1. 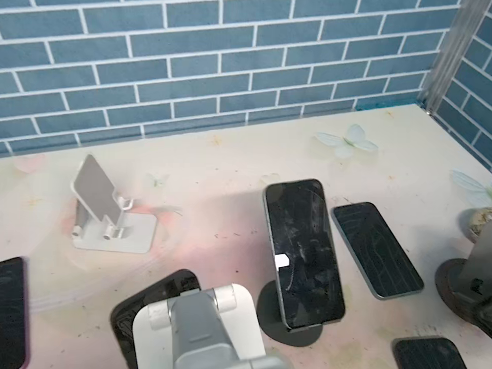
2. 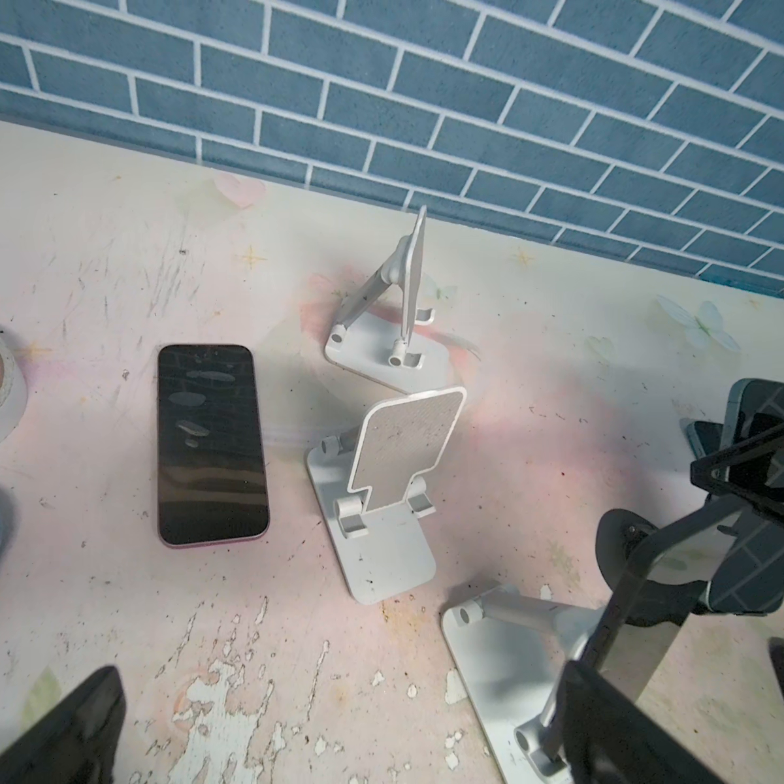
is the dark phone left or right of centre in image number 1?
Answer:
Right
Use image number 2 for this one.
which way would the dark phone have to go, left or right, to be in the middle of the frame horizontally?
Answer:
Right
